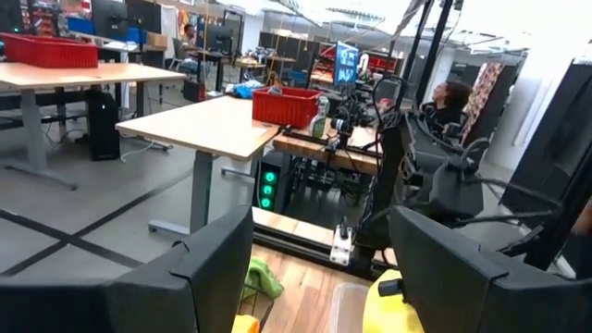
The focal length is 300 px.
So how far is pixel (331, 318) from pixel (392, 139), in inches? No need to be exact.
approximately 16 in

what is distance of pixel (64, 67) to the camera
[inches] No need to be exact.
approximately 105 in

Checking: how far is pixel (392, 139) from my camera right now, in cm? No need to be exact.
approximately 67 cm

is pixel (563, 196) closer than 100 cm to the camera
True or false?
true

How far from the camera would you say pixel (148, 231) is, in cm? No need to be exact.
approximately 221 cm

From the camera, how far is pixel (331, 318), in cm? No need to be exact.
approximately 64 cm

